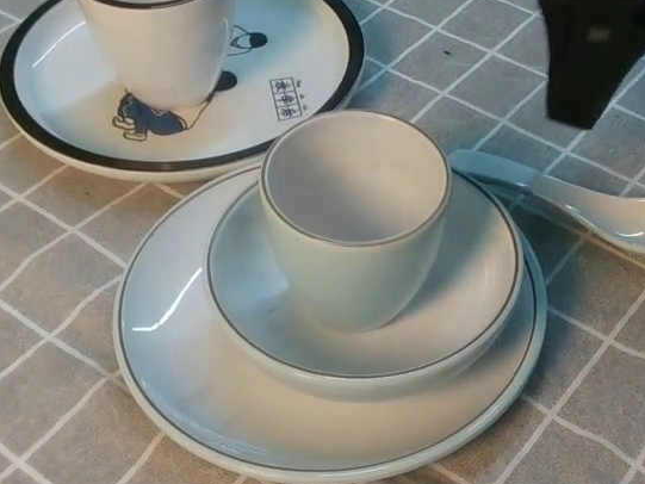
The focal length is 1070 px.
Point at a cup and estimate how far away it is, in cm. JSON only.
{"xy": [357, 169], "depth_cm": 43.4}
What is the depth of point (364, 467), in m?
0.399
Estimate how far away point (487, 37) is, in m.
0.632
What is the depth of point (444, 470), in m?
0.422
